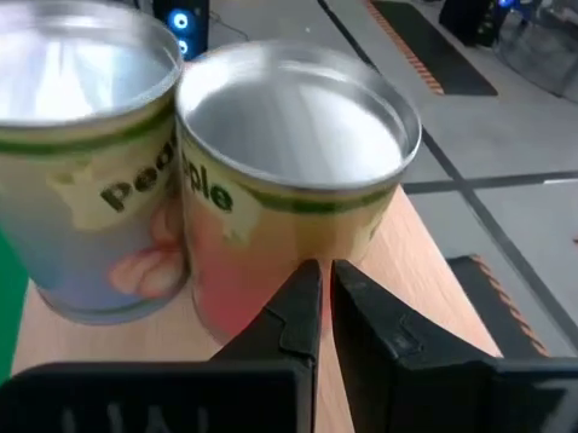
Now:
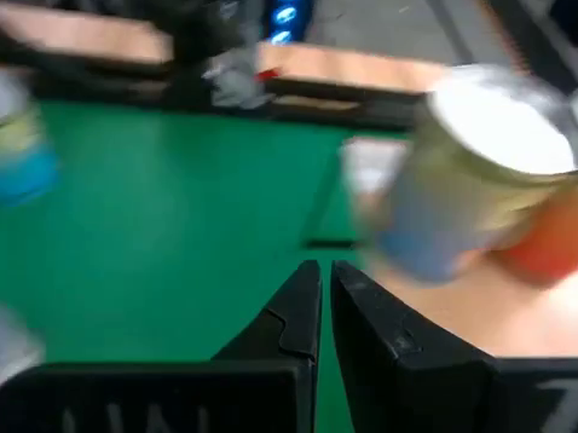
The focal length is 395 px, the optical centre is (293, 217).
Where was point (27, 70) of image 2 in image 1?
out of view
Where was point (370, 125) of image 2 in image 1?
hidden
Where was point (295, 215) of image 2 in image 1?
hidden
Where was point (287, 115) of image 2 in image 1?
hidden
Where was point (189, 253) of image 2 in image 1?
out of view
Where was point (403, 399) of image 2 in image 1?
on the gripper
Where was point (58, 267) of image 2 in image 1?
out of view
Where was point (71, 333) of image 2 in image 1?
out of view
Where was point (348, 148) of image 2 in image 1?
hidden
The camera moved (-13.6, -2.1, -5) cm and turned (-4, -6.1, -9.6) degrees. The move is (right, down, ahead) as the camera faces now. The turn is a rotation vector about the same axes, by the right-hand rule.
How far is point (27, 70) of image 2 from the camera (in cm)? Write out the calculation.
In image 1: out of view, so can't triangulate
Depth by eye ≈ 43.6 cm
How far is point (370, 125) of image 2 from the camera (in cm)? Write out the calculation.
In image 1: hidden, so can't triangulate
Depth by eye ≈ 50.0 cm
